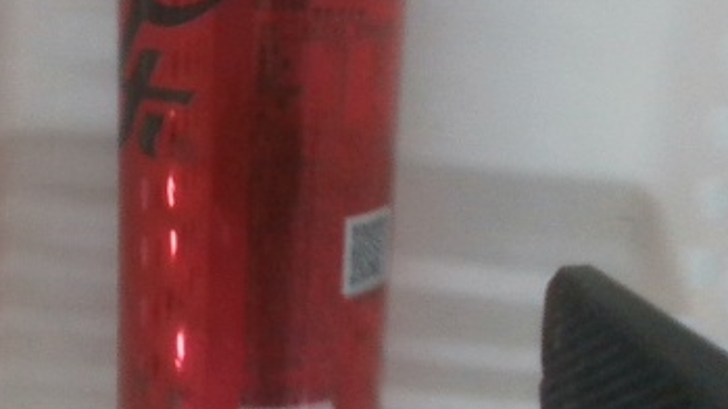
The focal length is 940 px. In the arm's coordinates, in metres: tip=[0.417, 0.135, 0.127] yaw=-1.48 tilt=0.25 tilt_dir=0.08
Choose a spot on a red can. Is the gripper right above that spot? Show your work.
Red can: at (263, 153)
Going straight down, the gripper lands at: (255, 248)
Gap right in the image ~ 0.003 m
Gap up in the image ~ 0.018 m
Image right, in the arm's axes = (cos(yaw), sin(yaw)) = (cos(-1.48), sin(-1.48)) = (0.091, -0.996)
Image up, in the arm's axes = (-sin(yaw), cos(yaw)) = (0.996, 0.091)
Move = gap right * image right + gap up * image up = 0.003 * (0.091, -0.996) + 0.018 * (0.996, 0.091) = (0.018, -0.001) m
New position = tip + move = (0.417, 0.135) + (0.018, -0.001) = (0.435, 0.134) m
Distance to move = sqrt(0.018**2 + (-0.001)**2) = 0.018 m
Lined up (within 0.02 m)? 0.018 < 0.02, so yes
